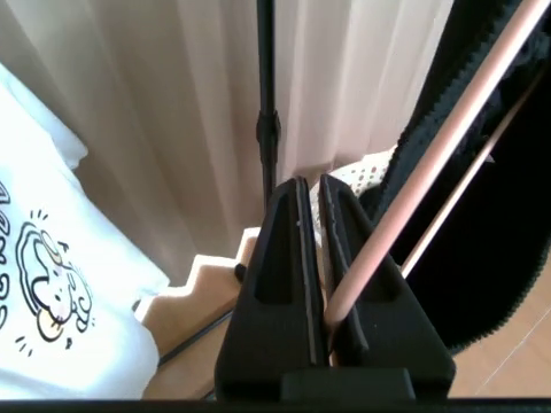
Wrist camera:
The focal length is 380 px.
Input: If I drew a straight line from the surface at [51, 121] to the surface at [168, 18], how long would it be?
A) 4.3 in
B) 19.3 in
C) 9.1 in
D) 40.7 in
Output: C
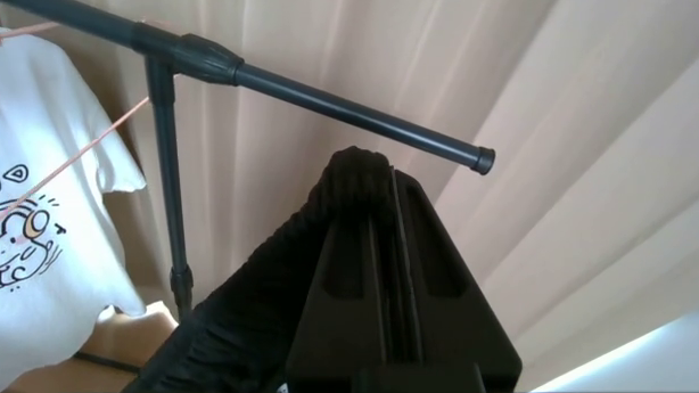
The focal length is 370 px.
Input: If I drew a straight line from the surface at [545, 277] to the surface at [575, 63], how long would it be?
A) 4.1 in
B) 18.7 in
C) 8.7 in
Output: B
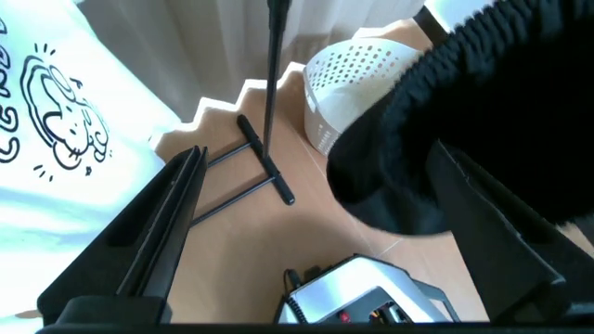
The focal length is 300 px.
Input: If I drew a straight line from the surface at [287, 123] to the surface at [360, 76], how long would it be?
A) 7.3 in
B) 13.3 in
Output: B
